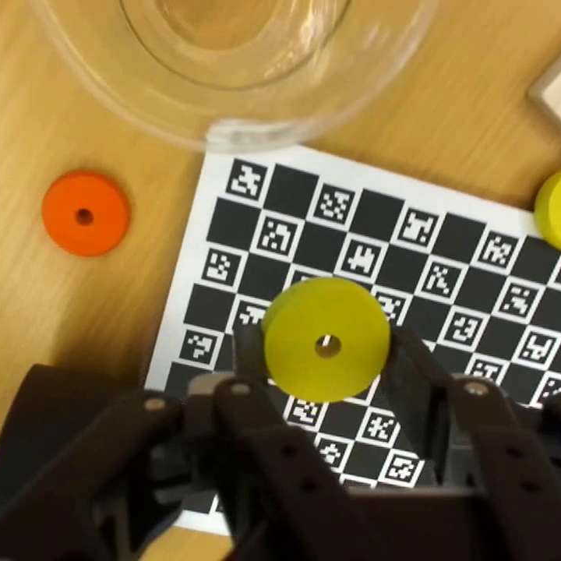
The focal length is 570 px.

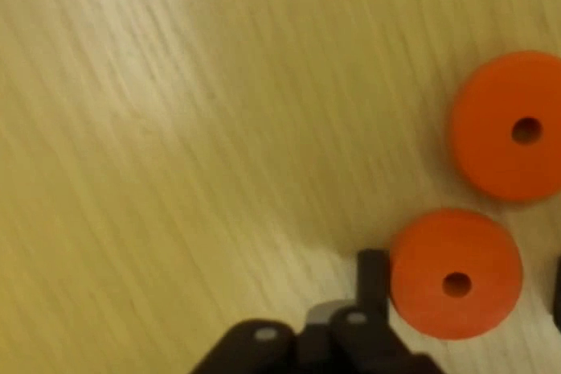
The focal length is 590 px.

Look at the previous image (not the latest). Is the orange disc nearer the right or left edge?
left

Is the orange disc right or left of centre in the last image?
right

